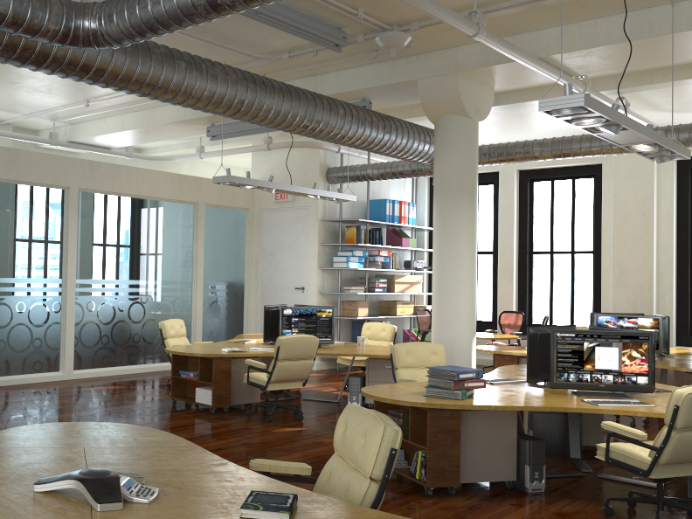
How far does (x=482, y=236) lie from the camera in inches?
896

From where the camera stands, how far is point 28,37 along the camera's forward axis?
5.26m

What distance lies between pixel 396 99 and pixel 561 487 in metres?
5.76

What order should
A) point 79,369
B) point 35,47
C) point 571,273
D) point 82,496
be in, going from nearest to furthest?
point 82,496 → point 35,47 → point 79,369 → point 571,273

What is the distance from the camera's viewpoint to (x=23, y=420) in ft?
26.8

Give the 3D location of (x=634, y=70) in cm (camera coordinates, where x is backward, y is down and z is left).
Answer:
(-1091, -242, -360)

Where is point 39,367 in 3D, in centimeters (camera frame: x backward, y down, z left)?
(-1118, 166, 461)

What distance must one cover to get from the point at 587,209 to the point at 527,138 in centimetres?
715

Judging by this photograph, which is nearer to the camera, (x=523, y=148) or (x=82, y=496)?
(x=82, y=496)

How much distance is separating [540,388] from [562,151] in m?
5.24

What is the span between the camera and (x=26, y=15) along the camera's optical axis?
5.07 metres

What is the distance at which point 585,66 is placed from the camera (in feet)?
31.2

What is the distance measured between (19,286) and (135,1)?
6.94m

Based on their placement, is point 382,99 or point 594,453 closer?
point 594,453

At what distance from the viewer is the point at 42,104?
1197 cm

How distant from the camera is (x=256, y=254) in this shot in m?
15.3

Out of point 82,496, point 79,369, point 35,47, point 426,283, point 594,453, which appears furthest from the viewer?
point 426,283

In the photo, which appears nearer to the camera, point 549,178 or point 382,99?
point 382,99

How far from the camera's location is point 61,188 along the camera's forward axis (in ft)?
37.7

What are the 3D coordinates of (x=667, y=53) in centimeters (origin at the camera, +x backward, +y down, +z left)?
(-908, -218, -331)

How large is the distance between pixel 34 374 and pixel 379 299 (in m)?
7.51

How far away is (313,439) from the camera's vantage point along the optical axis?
8.17 meters

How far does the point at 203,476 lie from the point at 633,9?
699 cm
